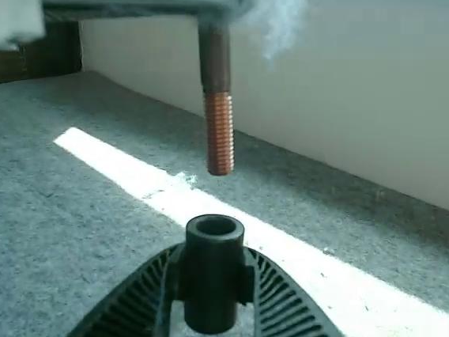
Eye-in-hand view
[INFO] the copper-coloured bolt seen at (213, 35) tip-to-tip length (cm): 4.8
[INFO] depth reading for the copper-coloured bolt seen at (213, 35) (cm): 11.2
